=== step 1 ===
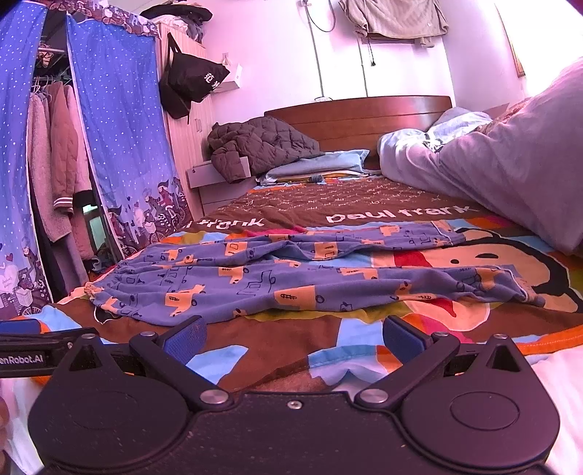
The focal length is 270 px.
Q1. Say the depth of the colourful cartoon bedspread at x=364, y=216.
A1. 26.8 inches

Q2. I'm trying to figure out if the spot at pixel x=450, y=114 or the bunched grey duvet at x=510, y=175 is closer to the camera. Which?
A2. the bunched grey duvet at x=510, y=175

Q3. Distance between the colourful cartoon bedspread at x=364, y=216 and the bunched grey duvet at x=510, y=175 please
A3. 15.0 inches

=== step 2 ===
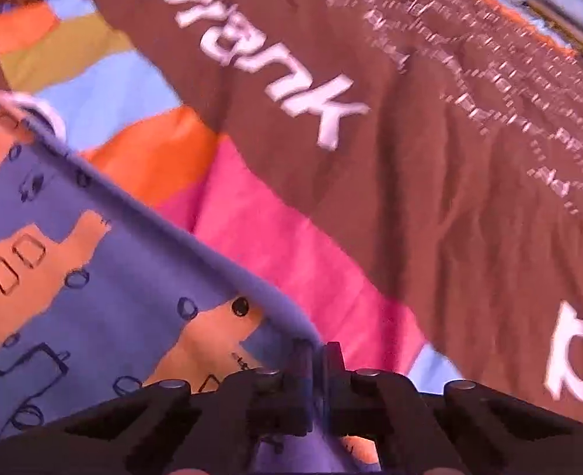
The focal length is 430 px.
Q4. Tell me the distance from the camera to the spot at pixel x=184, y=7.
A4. 12.2 inches

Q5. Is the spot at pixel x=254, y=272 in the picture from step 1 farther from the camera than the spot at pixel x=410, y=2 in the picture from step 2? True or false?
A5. false

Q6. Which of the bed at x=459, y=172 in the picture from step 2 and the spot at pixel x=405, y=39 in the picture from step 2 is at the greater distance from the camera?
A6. the spot at pixel x=405, y=39 in the picture from step 2

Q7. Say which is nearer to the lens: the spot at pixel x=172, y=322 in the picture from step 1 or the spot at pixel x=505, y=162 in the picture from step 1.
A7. the spot at pixel x=172, y=322 in the picture from step 1

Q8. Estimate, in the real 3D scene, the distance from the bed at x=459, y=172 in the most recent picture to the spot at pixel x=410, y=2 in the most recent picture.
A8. 13.8 inches

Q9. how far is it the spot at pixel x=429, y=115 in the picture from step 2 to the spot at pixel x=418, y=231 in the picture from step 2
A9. 5.0 inches

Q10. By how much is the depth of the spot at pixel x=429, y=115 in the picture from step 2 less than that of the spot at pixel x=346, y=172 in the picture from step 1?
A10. 49.2 inches

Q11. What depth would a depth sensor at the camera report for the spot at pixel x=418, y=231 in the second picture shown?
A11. 8.8 inches

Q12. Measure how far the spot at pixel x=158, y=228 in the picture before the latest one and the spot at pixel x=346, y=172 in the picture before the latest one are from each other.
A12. 42.5 inches

